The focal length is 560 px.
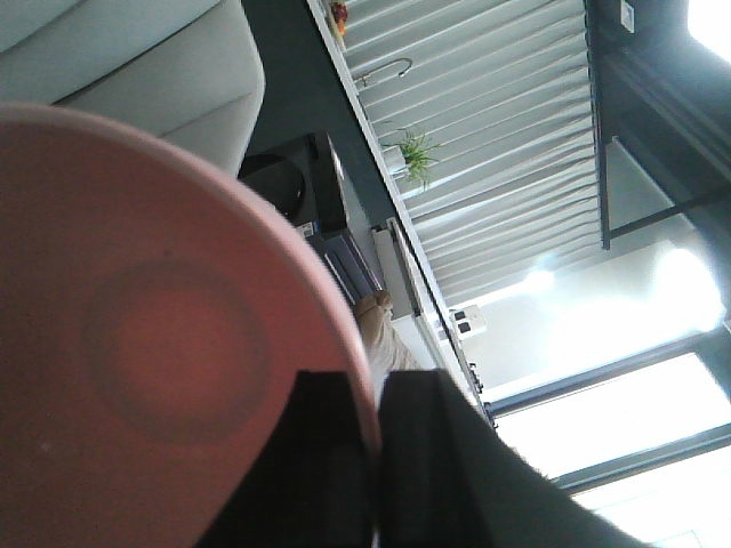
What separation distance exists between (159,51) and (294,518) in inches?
41.25

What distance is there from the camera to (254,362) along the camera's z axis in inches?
5.94

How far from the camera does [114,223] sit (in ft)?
0.451

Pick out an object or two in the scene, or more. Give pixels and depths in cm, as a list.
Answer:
- pink plate (150, 344): 15.5 cm

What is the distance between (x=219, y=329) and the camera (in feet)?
0.493

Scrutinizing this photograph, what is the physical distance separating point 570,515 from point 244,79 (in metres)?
1.077

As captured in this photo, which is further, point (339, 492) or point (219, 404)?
point (219, 404)

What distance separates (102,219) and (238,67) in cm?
98.1

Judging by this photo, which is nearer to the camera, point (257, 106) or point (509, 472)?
point (509, 472)

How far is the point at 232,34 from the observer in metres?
1.018

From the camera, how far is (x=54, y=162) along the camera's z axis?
0.120 m

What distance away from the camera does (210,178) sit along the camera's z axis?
0.104 meters

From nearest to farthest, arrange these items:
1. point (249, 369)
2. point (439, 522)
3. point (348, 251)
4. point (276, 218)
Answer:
point (439, 522) < point (276, 218) < point (249, 369) < point (348, 251)

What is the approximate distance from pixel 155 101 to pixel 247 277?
38.11 inches

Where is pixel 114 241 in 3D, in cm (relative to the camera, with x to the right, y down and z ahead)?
(-6.2, -0.5, 14.2)

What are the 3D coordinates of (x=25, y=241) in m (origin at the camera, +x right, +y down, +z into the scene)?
(-0.082, -0.005, 0.139)

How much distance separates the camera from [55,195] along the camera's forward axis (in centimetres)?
12.9

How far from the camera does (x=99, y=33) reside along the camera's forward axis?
0.910 m
